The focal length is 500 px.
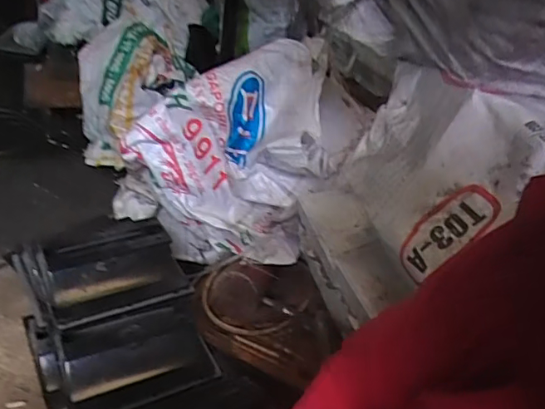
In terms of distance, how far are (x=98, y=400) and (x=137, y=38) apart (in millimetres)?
1453

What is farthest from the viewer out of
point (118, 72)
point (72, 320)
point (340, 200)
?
point (118, 72)

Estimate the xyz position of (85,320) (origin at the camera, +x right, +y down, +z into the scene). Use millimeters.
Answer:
(-311, 193, 837)

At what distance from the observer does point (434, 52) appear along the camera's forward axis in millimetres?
671

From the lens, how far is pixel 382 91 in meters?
1.31

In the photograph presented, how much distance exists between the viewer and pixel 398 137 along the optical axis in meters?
0.71

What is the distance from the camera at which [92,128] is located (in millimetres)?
1780

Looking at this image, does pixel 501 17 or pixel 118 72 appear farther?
pixel 118 72

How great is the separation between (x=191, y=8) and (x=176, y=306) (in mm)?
1639

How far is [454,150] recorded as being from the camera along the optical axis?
57.8 centimetres

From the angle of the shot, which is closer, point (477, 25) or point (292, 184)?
point (477, 25)

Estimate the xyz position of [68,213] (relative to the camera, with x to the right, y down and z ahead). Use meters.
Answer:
(-0.632, 0.027, 1.554)

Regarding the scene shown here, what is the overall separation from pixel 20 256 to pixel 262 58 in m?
0.68

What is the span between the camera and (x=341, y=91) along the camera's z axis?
1.25m

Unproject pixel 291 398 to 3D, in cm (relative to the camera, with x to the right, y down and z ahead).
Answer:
(3.1, 32.3, 83.6)

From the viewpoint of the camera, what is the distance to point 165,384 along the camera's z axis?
0.84m

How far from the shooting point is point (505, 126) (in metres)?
0.54

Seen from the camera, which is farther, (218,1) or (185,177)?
(218,1)

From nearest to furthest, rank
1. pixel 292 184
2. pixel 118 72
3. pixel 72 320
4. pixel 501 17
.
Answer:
pixel 501 17 → pixel 72 320 → pixel 292 184 → pixel 118 72

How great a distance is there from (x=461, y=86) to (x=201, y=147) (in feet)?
1.99

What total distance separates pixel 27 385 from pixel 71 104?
1302mm

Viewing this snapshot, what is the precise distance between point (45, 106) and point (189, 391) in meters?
1.71

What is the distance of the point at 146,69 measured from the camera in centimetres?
171.5
